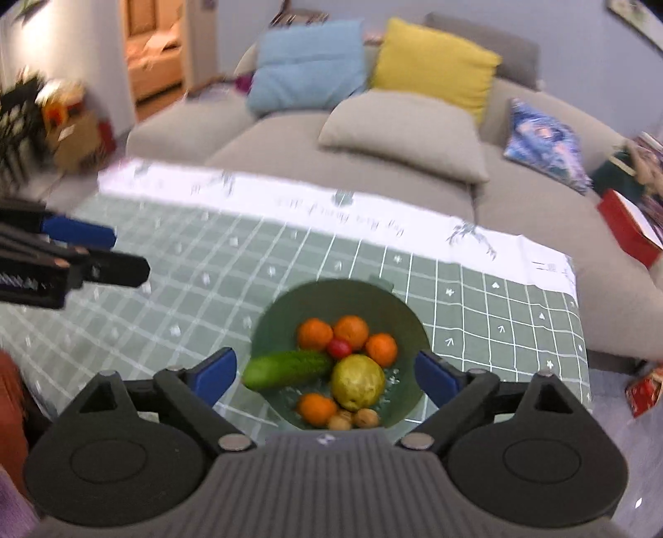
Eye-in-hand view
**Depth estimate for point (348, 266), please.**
51.4 centimetres from the camera.

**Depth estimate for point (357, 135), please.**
73.4 centimetres from the camera.

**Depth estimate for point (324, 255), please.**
52.7 centimetres from the camera.

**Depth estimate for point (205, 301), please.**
44.7 centimetres from the camera.

